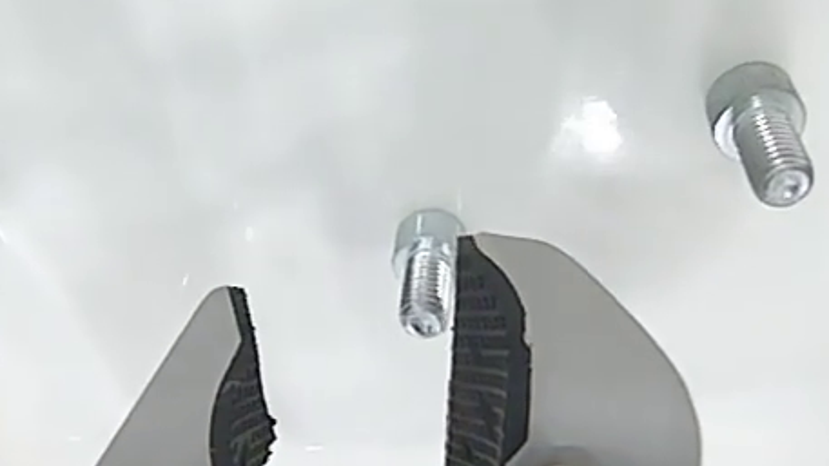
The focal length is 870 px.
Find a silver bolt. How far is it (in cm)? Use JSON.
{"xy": [757, 113], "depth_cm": 11.7}
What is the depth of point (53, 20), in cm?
12.6
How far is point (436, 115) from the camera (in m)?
0.13
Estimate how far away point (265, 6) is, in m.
0.12
